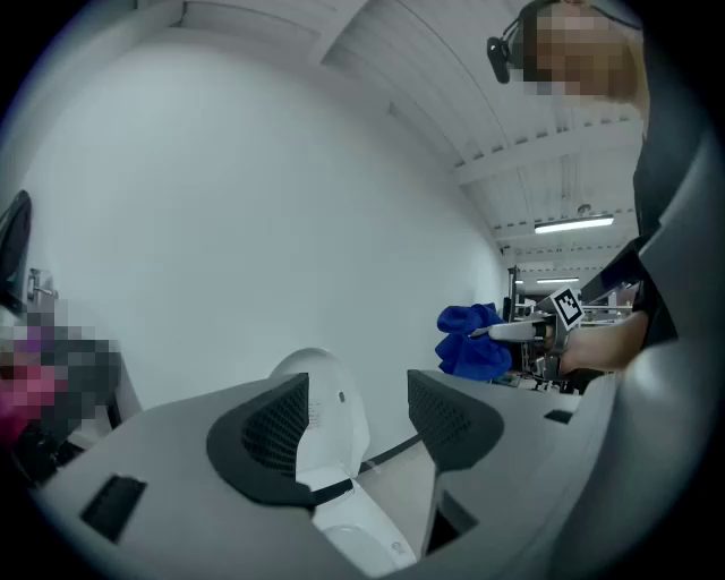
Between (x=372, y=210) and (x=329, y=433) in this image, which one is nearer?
(x=329, y=433)

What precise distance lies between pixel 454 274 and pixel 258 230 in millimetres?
1305

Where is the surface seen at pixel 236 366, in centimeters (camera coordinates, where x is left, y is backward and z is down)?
(41.5, -45.6, 25.5)

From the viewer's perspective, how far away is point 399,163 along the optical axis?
92.3cm

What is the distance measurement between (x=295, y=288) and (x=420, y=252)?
29.70 inches

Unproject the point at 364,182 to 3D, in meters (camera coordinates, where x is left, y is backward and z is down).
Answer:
(-0.005, -0.758, -0.519)

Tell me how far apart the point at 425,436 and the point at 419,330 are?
960mm

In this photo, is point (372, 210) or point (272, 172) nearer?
point (272, 172)

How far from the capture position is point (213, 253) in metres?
0.42

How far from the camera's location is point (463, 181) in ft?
4.42

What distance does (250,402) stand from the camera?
0.167ft

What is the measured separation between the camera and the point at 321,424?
18.99 inches

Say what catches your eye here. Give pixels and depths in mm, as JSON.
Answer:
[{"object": "toilet lid", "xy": [327, 414], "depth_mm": 504}, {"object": "blue cloth", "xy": [470, 343], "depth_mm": 238}]

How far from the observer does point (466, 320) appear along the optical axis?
0.800 feet

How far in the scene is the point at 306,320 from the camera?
0.59 metres

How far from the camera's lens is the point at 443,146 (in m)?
1.17

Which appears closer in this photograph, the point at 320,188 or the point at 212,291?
the point at 212,291

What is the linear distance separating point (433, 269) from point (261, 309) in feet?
3.23
